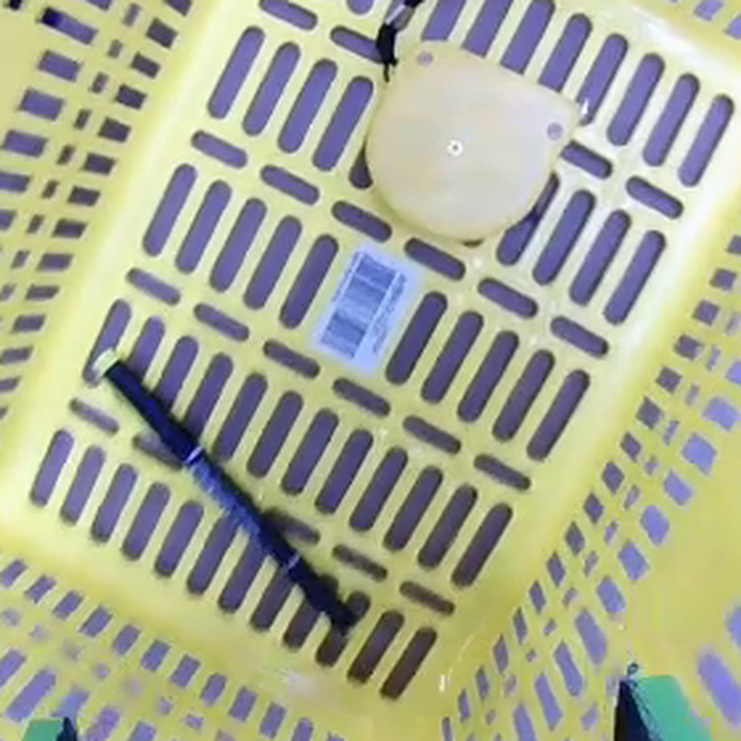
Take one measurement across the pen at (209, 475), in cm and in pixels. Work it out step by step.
Real span ≈ 13.0 cm
Edge pixels: (102, 358), (347, 626)
Span in the image = √((347 − 102)² + (626 − 358)²) = 363 px
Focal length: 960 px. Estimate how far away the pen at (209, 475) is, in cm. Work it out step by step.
Distance from the camera = focal length × real span / span in the image = 960 × 13.0 / 363 = 34.4 cm
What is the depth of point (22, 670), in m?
0.30
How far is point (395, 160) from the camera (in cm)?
28.8
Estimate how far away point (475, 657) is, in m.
0.33
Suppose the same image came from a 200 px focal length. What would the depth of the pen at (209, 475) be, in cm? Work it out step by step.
Distance from the camera = focal length × real span / span in the image = 200 × 13.0 / 363 = 7.2 cm
